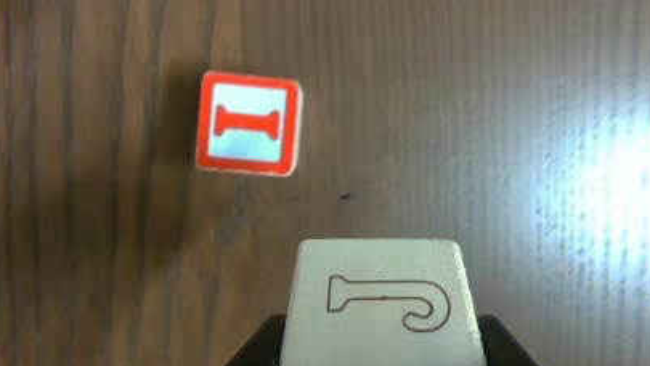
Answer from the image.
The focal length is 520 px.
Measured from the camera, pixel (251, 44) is 19.0 centimeters away.
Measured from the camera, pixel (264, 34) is 19.0 centimeters away.
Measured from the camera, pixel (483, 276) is 20.0 centimeters away.
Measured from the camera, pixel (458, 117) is 19.3 centimeters away.
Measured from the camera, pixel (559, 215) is 19.8 centimeters away.
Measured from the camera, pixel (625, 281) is 20.0 centimeters away.
